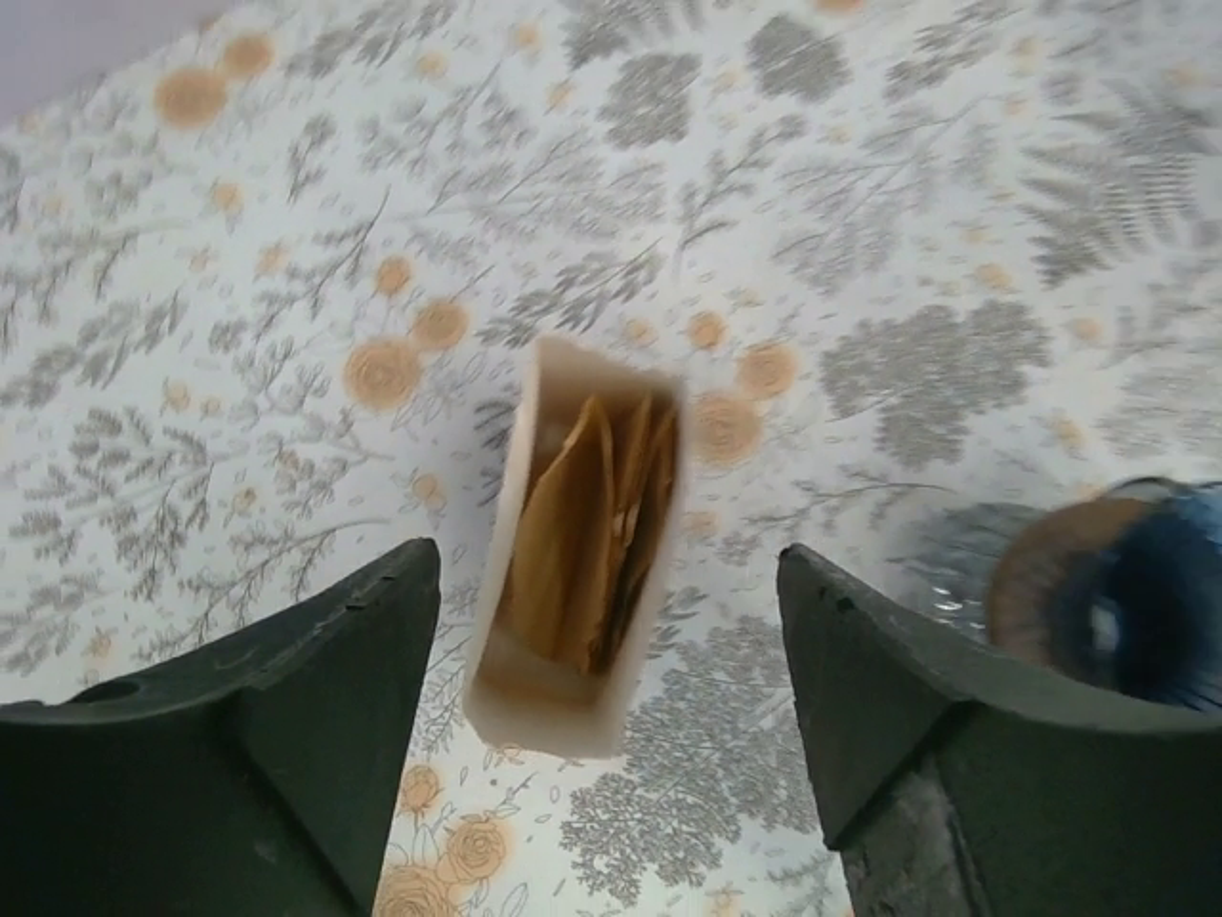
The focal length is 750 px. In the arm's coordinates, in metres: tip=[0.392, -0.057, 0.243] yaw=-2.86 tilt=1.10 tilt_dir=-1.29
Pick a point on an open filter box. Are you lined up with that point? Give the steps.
Open filter box: pixel (573, 554)
Spot straight below the gripper: (601, 596)
Gap right in the image ≈ -0.010 m
Gap up in the image ≈ 0.015 m
Image right, in the arm's axes = (cos(yaw), sin(yaw)) = (cos(-2.86), sin(-2.86)) = (-0.961, -0.278)
Image up, in the arm's axes = (-sin(yaw), cos(yaw)) = (0.278, -0.961)
Move = gap right * image right + gap up * image up = -0.010 * (-0.961, -0.278) + 0.015 * (0.278, -0.961) = (0.014, -0.012) m
Goal = tip + move = (0.392, -0.057) + (0.014, -0.012) = (0.406, -0.069) m
Length of the move = sqrt(0.014^2 + (-0.012)^2) = 0.018 m
Lined up (within 0.02 m)? 0.018 < 0.02, so yes
